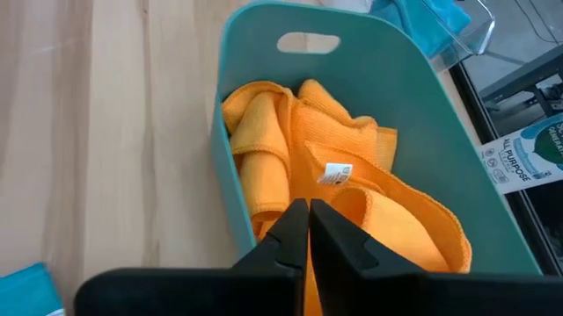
1. Determine whether the surface at (188, 282) is positioned farther from the camera than the surface at (207, 123).
No.
2. So how far away from us is the surface at (532, 140) in this picture, in inches?
About 13.0 inches.
3. I'm wondering how far the surface at (532, 140) is from the surface at (188, 282). (in inches)
About 16.7 inches.
4. Looking at this photo, would you say the surface at (135, 64) is nearer to the camera than the surface at (302, 214)?
No.
